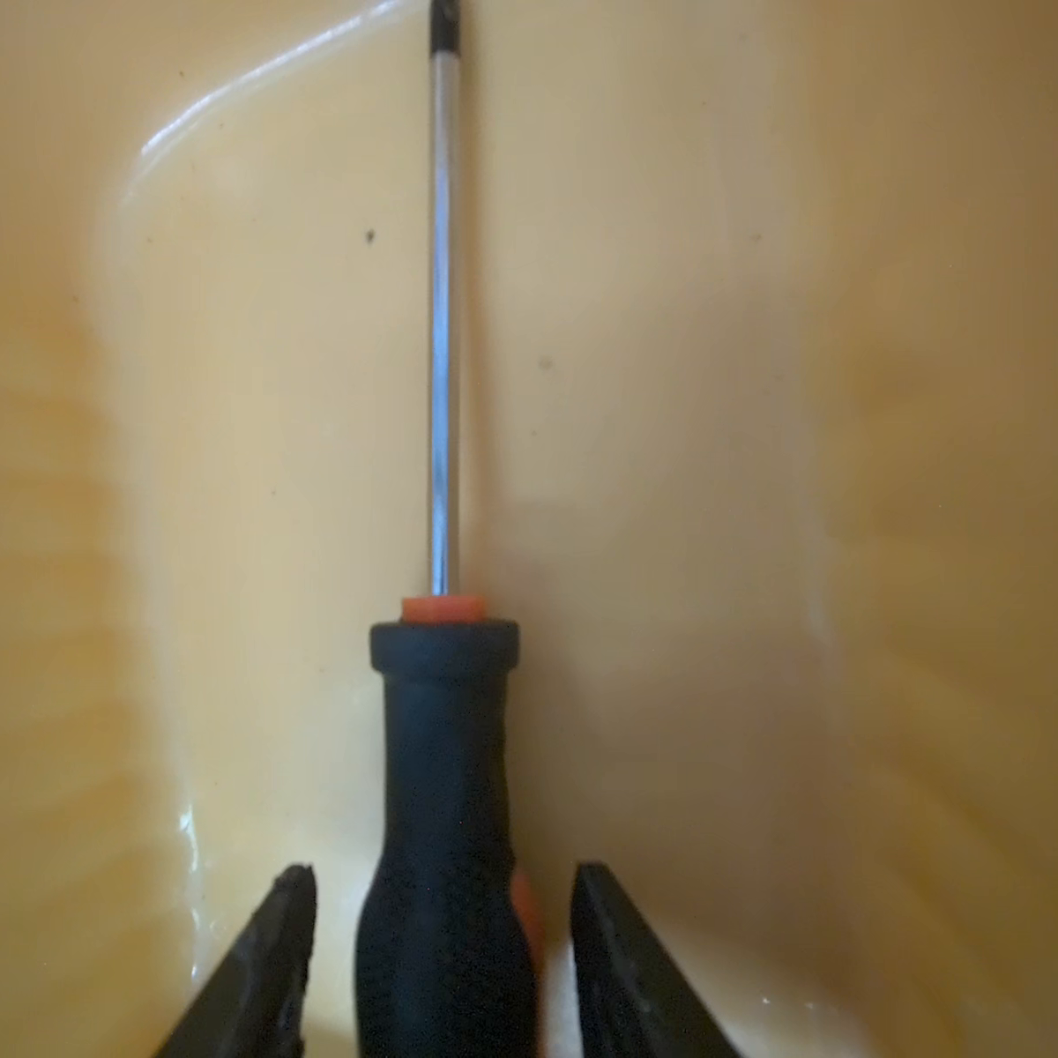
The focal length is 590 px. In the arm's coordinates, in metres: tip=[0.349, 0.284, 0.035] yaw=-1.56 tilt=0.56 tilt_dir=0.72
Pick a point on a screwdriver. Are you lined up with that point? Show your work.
Screwdriver: at (445, 967)
Going straight down, the gripper lands at: (439, 889)
Error right in the picture ~ 0.005 m
Error up in the picture ~ -0.005 m
Picture right, in the arm's axes = (cos(yaw), sin(yaw)) = (cos(-1.56), sin(-1.56)) = (0.011, -1.000)
Picture up, in the arm's axes = (-sin(yaw), cos(yaw)) = (1.000, 0.011)
Move = error right * picture right + error up * picture up = 0.005 * (0.011, -1.000) + (-0.005) * (1.000, 0.011) = (-0.005, -0.005) m
New position = tip + move = (0.349, 0.284) + (-0.005, -0.005) = (0.344, 0.279) m
Distance to move = sqrt((-0.005)**2 + (-0.005)**2) = 0.007 m
Lined up (within 0.02 m)? 0.007 < 0.02, so yes
